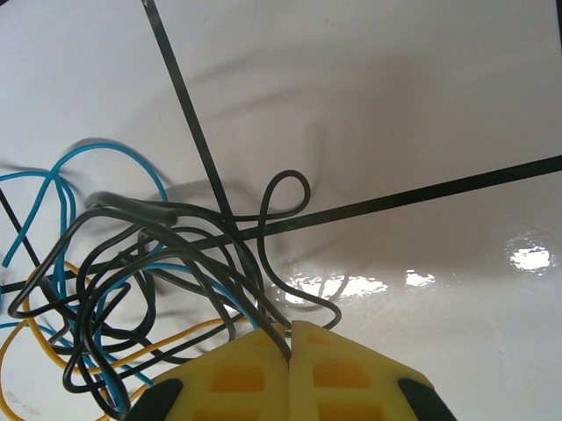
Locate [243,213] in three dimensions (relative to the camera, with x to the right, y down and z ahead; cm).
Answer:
(-1.2, 0.0, 11.6)

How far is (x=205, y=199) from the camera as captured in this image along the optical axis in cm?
11.8

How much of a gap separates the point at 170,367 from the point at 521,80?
159 millimetres

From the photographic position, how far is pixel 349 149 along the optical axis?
99mm

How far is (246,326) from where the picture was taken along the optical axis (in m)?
0.128

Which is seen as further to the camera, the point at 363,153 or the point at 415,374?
the point at 363,153

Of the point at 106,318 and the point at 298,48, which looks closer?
the point at 298,48

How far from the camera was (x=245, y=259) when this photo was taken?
12.0 cm

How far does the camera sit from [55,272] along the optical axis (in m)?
0.147

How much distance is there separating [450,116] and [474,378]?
8.4cm

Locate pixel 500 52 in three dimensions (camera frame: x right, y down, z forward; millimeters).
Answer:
(53, -39, 82)

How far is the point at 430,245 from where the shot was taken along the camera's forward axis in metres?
0.102

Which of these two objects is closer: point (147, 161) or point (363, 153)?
point (363, 153)

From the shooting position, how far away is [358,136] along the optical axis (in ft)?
0.321

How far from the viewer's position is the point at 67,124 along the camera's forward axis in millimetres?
124

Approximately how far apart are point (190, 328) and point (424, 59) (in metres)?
0.122

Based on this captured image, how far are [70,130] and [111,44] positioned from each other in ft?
0.117
